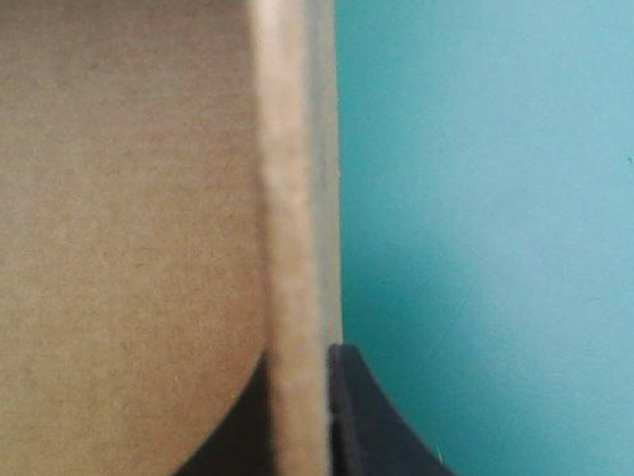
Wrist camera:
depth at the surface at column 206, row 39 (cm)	15
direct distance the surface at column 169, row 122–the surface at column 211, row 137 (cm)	1
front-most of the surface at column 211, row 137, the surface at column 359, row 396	surface at column 359, row 396
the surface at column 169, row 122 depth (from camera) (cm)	15
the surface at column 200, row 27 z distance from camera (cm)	15
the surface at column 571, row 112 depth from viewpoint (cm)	30
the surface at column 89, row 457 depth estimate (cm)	16
